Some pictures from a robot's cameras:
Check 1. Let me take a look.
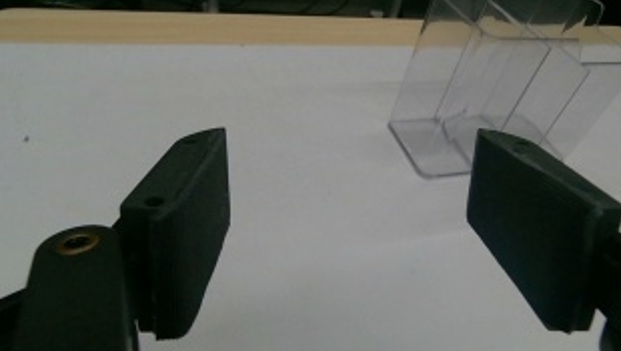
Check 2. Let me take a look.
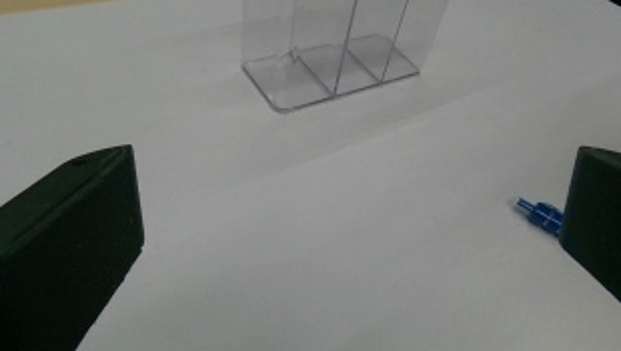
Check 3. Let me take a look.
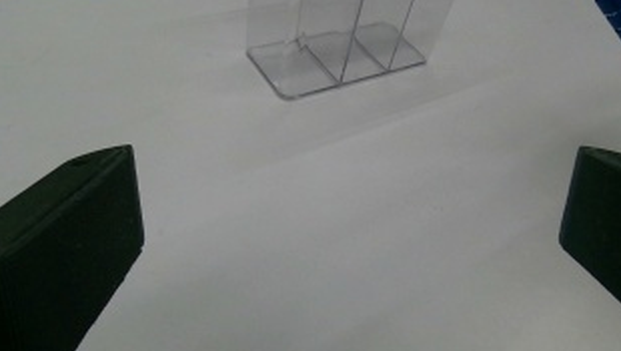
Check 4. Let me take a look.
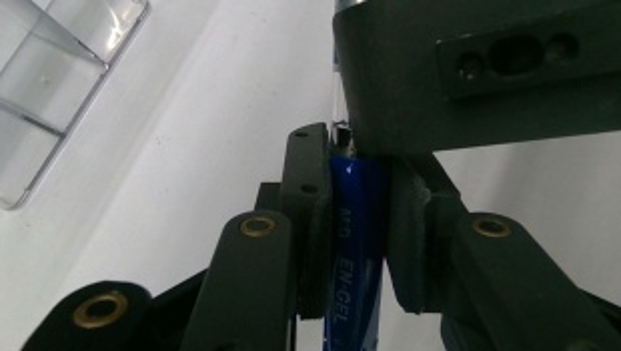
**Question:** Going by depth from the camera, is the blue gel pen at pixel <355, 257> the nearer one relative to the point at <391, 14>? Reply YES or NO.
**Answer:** NO.

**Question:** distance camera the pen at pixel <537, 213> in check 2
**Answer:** About 24.2cm.

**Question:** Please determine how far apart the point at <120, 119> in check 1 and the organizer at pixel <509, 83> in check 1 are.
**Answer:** About 24.9cm.

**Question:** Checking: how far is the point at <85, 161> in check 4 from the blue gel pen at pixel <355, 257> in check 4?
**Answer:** About 17.0cm.

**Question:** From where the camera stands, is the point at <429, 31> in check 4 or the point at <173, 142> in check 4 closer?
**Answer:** The point at <429, 31> in check 4.

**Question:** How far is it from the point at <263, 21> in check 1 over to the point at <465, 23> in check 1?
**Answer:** About 24.3cm.

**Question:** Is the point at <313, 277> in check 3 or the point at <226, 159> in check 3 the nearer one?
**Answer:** The point at <313, 277> in check 3.

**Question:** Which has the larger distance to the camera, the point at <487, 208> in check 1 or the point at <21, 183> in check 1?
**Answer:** The point at <21, 183> in check 1.

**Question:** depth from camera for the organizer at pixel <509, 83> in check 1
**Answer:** About 27.4cm.

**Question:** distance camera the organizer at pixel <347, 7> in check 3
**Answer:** About 24.0cm.

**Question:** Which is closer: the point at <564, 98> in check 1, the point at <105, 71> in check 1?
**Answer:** The point at <564, 98> in check 1.

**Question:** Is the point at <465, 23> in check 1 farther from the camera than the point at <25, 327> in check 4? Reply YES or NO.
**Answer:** YES.

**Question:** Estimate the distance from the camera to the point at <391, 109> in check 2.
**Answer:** About 29.7cm.

